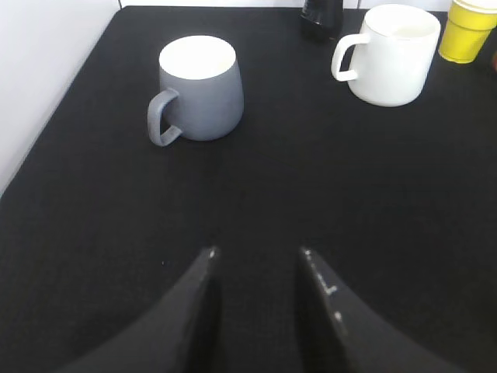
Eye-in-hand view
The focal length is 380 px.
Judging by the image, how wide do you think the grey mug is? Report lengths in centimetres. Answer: 8.7
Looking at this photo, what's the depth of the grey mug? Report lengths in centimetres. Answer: 36.9
